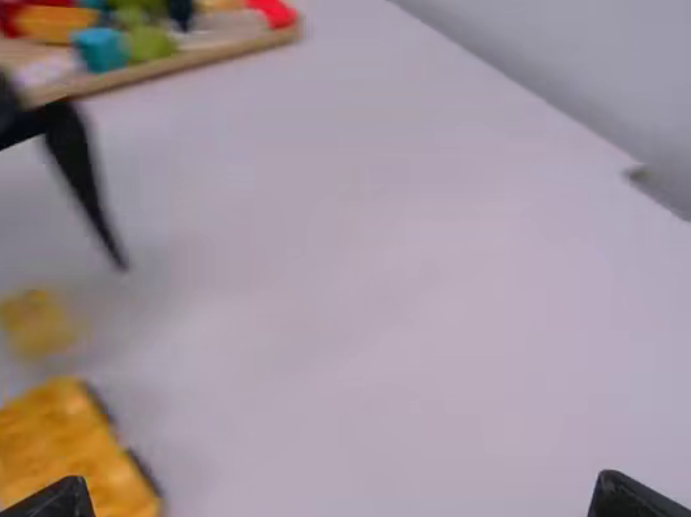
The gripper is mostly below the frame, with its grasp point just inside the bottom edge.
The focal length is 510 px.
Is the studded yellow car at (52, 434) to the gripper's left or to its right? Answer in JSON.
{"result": "left"}
